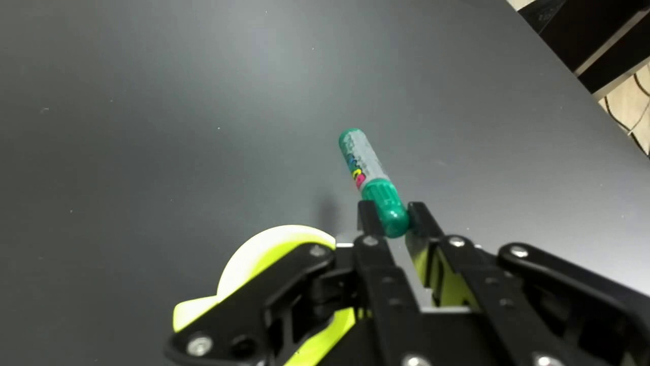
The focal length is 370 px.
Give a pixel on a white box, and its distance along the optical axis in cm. I don't see any white box in this image.
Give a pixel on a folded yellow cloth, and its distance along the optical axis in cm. The camera can't see the folded yellow cloth from here.
